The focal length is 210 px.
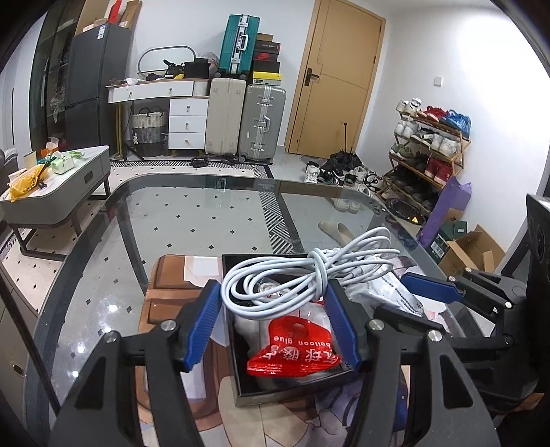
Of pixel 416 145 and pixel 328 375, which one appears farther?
pixel 416 145

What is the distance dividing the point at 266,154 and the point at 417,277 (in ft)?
6.115

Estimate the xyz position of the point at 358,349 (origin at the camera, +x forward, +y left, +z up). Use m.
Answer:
(0.064, -0.031, -0.044)

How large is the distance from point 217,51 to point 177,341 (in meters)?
2.291

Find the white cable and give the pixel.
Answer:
[303, 275]

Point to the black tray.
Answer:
(241,389)

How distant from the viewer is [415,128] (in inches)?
50.73

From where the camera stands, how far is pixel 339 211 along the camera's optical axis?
1.585 ft

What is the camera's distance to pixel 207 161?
5.602 feet

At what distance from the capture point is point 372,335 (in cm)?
6.7

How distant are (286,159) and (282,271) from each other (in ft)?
7.287

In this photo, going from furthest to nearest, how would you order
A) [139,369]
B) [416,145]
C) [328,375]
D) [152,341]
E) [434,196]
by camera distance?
[416,145] > [434,196] > [139,369] > [328,375] > [152,341]

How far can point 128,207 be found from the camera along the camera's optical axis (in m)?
0.358

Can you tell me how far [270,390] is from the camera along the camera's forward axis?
0.096 m

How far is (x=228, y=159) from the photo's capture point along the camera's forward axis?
5.962ft

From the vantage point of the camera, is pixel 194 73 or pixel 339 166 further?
pixel 339 166

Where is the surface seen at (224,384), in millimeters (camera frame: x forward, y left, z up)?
(147, 43, -138)

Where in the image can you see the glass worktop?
[193,220]

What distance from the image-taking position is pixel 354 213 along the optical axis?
0.494 m

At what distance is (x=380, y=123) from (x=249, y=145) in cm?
157.2
